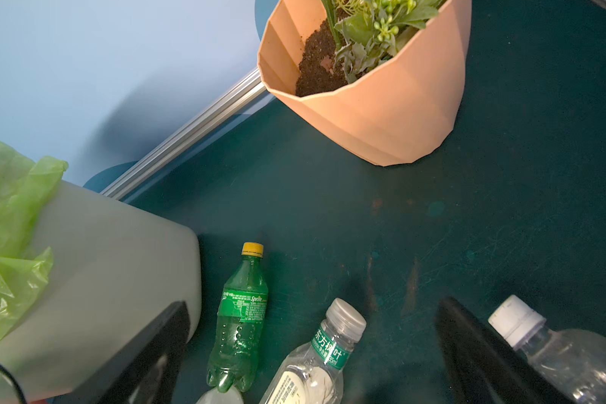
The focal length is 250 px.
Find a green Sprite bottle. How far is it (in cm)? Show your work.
Location: (240, 313)
Opposite edges: (217, 313), (263, 322)
Size in the image = √((263 − 217)² + (322 − 313)²) = 47 px
Real size ≈ 5.9 cm
Distance from the camera = focal length × real size / size in the image = 250 × 5.9 / 47 = 31.4 cm
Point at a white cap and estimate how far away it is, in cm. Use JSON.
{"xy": [514, 319], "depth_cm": 19.1}
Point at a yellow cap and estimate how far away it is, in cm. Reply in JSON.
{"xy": [251, 248], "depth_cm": 36.7}
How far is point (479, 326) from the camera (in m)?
0.074
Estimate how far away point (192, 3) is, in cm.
38.0
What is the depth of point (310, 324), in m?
0.319
